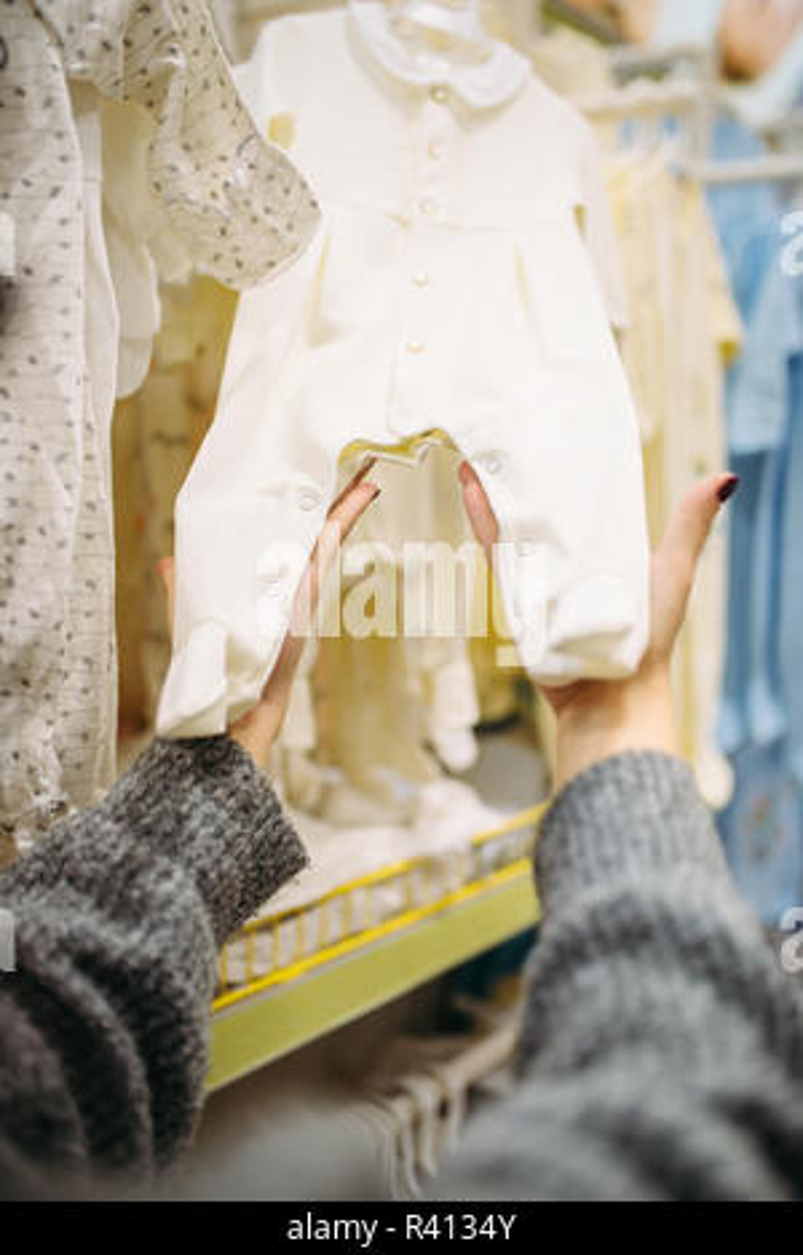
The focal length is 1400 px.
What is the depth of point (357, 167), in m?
0.962
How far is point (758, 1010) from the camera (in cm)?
64.1
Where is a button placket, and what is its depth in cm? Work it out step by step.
Location: (424, 266)
Edges: (410, 434), (437, 89)
Apparent size = √((437 − 410)² + (434 − 89)²) = 346 px
Real size ≈ 23.5 cm
Distance from the camera = focal length × real size / apparent size = 1400 × 23.5 / 346 = 95.1 cm
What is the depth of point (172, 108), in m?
0.852
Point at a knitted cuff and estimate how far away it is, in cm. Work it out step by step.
Location: (212, 822)
Edges: (145, 750), (274, 892)
Apparent size = √((274 − 145)² + (892 − 750)²) = 192 px
Real size ≈ 10.8 cm
Distance from the camera = focal length × real size / apparent size = 1400 × 10.8 / 192 = 78.8 cm
